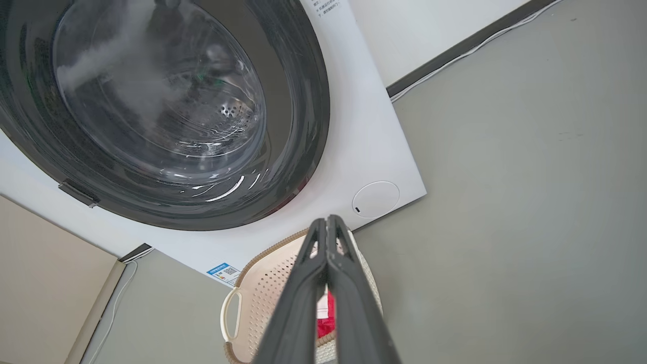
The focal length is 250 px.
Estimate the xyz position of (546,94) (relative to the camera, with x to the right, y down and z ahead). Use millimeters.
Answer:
(519, -250, 570)

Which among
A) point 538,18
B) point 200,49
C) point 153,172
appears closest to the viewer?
point 200,49

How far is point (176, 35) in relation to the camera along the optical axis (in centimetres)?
34.7

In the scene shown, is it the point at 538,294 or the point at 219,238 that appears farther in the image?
the point at 219,238

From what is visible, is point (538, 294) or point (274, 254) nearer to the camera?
point (538, 294)

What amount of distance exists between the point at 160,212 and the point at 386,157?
47.7 centimetres

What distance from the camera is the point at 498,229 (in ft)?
1.53

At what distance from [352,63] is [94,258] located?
1.55m

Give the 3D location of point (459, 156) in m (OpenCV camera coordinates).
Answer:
(0.333, -0.109, 0.615)

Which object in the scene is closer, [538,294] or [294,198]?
[538,294]

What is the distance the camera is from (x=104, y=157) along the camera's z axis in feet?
1.47

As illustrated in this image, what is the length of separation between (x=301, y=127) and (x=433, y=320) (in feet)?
1.35

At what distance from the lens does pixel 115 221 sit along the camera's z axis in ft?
1.67

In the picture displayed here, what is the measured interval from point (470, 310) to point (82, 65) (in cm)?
72.5

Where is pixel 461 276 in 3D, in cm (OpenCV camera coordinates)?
(25.5, 13.9, 46.2)

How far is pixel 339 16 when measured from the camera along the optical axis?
34.1 cm

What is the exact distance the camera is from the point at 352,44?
14.38 inches

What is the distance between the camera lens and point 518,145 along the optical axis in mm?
539

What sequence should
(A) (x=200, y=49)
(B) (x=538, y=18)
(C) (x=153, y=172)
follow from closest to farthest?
(A) (x=200, y=49) < (C) (x=153, y=172) < (B) (x=538, y=18)

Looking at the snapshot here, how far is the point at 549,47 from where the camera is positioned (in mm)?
644

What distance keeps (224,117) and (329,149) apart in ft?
0.65

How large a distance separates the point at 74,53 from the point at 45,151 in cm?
16.7

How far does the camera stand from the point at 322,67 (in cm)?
34.3
